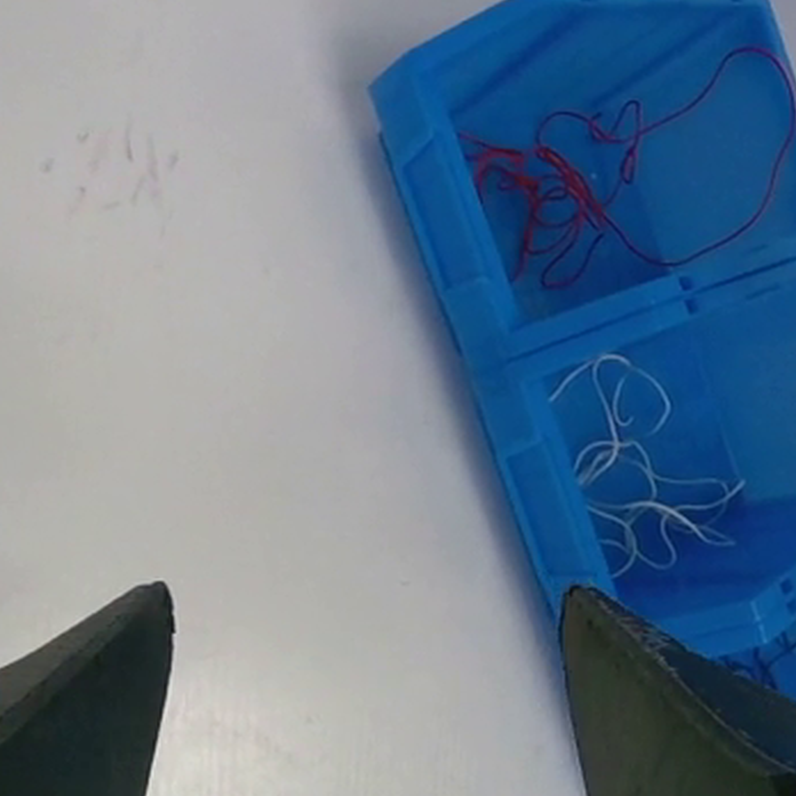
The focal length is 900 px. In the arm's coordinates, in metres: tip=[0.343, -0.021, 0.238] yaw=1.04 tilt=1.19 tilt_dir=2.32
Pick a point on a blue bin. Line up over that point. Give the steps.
Blue bin: at (563, 46)
Going straight down, the gripper lands at: (11, 653)
Error right in the picture ≈ 0.220 m
Error up in the picture ≈ 0.304 m
Picture right, in the arm's axes = (cos(yaw), sin(yaw)) = (cos(1.04), sin(1.04)) = (0.506, 0.862)
Picture up, in the arm's axes = (-sin(yaw), cos(yaw)) = (-0.862, 0.506)
Move = error right × picture right + error up × picture up = 0.220 × (0.506, 0.862) + 0.304 × (-0.862, 0.506) = (-0.151, 0.343) m
New position = tip + move = (0.343, -0.021) + (-0.151, 0.343) = (0.192, 0.322) m
Distance to move = √((-0.151)² + 0.343²) = 0.375 m
Lined up before moving (within 0.02 m)? 0.375 ≥ 0.02, so no
